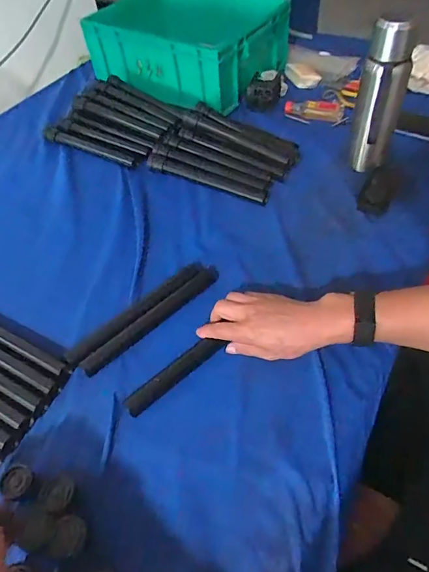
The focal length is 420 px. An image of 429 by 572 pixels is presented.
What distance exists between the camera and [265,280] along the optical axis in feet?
2.14

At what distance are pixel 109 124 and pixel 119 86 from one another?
0.13m

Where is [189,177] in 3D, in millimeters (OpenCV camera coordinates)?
(-48, -209, 817)

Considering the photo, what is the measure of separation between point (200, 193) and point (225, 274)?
0.730 ft

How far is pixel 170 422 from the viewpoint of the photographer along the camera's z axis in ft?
1.64

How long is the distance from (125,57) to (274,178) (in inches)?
20.39

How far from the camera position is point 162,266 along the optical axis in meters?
0.82

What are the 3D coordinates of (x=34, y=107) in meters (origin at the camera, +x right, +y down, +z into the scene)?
(-0.433, -0.431, 1.021)

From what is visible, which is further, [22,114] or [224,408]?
[22,114]

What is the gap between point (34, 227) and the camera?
87.0 cm

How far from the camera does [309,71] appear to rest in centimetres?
107.8

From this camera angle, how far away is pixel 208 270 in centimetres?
65.1

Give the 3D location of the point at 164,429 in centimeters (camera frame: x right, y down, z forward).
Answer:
(-5.8, 16.7, 49.5)

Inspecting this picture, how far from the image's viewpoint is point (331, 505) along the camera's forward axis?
1.458 ft

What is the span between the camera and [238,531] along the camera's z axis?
43.2 centimetres

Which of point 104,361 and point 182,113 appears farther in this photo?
point 182,113

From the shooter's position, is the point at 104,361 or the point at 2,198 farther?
the point at 2,198

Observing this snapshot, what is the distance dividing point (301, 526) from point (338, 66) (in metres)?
1.14

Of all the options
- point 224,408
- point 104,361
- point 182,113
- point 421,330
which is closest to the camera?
point 421,330

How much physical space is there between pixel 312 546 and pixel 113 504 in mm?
206

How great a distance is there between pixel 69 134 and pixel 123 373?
2.049ft

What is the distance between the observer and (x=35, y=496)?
43.9 centimetres

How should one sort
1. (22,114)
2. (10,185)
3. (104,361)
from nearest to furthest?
(104,361) → (10,185) → (22,114)
